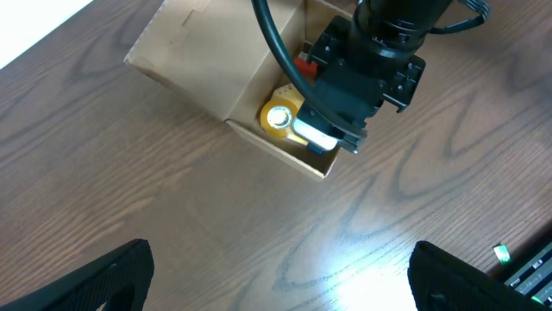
[request] From the viewpoint of this shot, is pixel [494, 31] under 0.2 m away?
[reply] No
[request] From the viewpoint of this shot, is pixel [305, 228] under 0.2 m away?
[reply] No
[request] From the viewpoint of this shot, is pixel [390, 175] under 0.2 m away?
[reply] No
[request] From the viewpoint of this shot, is pixel [127, 75] under 0.6 m away?
[reply] Yes
[request] From the viewpoint of this shot, is pixel [3, 127] under 0.2 m away?
[reply] No
[request] From the viewpoint of this shot, is pixel [469, 151] under 0.9 m away?
[reply] Yes
